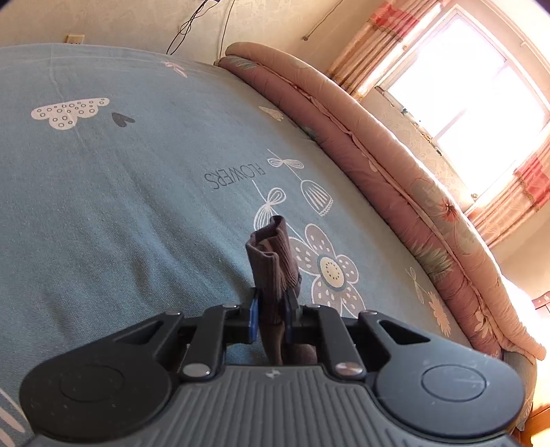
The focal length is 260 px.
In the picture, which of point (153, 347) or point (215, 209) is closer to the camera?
point (153, 347)

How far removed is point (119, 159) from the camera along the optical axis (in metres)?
0.26

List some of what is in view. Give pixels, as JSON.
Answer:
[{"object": "ribbed brown cuff", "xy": [271, 255]}]

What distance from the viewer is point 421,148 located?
1941mm

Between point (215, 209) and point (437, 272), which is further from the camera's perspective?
point (437, 272)

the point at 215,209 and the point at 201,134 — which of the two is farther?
the point at 201,134

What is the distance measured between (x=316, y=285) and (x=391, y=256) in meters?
0.35

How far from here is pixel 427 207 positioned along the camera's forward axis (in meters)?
0.69

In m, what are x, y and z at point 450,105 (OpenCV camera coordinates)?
(1.594, -1.093, 1.774)

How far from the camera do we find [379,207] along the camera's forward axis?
0.75 meters

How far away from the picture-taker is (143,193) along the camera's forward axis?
256 millimetres

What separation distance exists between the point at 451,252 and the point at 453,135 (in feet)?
5.92

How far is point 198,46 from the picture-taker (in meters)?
1.20

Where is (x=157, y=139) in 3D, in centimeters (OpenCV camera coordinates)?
(-16.6, -12.0, 32.6)

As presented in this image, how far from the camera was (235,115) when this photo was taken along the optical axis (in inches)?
21.65

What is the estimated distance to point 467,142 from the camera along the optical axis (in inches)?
70.39

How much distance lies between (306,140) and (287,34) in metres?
1.50

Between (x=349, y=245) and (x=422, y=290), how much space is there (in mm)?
315
